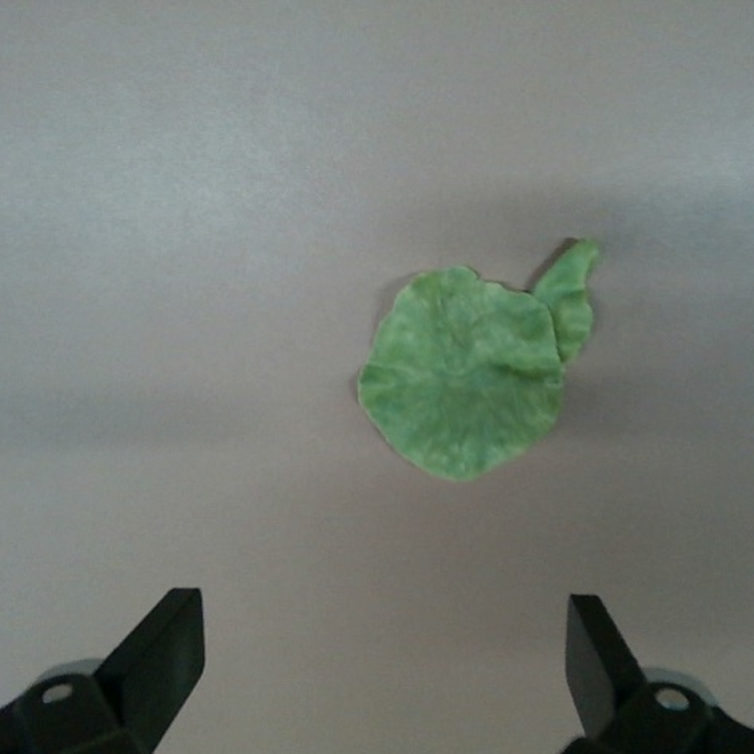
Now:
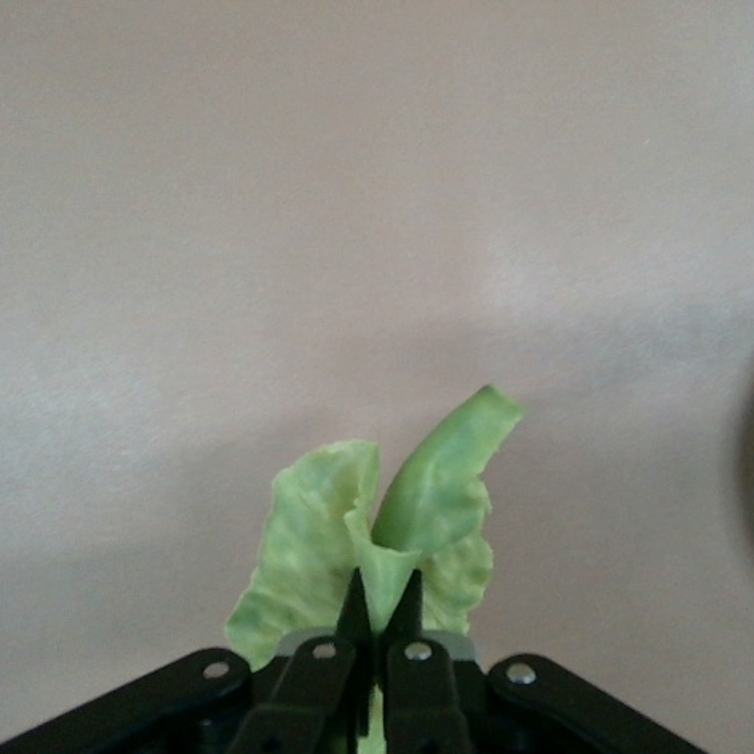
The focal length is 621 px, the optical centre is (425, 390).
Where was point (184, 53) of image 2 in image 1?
out of view
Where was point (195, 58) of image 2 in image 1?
out of view
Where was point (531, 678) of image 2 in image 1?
on the gripper
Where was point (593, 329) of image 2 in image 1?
out of view
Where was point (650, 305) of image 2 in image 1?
out of view
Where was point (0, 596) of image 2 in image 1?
[487, 267]
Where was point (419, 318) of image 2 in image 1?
out of view
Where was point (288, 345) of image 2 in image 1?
[751, 92]
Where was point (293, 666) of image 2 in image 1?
on the gripper
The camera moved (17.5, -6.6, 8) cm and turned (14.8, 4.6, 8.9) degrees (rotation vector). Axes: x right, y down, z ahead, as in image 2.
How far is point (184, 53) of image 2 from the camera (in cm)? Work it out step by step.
In image 1: out of view, so can't triangulate
Estimated depth ≈ 25.6 cm
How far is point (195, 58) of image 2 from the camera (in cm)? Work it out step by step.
In image 1: out of view, so can't triangulate
Estimated depth ≈ 25.7 cm
